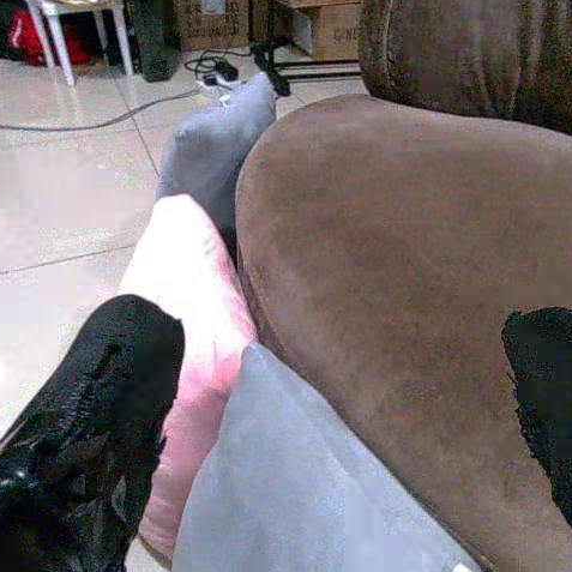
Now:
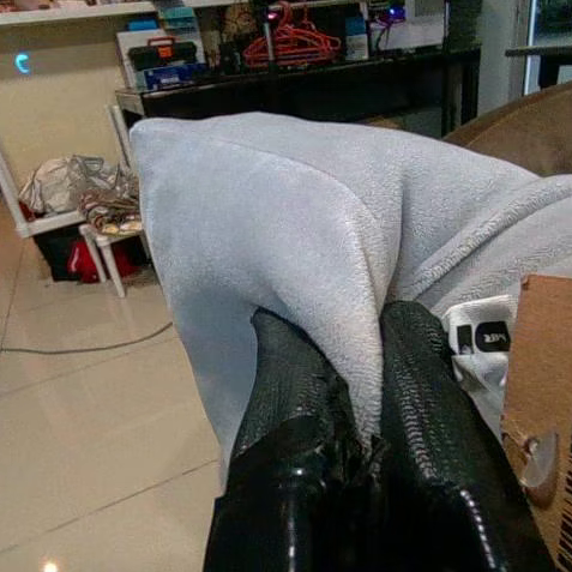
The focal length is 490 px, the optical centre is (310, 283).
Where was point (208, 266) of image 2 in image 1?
out of view
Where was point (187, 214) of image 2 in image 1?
out of view
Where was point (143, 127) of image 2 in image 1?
out of view
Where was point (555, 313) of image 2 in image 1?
out of view
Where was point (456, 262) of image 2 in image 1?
out of view
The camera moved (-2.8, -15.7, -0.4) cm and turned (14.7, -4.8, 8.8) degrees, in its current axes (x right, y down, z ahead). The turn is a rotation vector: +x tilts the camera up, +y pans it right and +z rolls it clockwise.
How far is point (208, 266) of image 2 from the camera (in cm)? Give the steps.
In image 1: out of view, so can't triangulate
Depth by eye ~ 11.5 cm
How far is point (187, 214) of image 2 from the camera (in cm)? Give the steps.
In image 1: out of view, so can't triangulate
Depth by eye ~ 12.3 cm
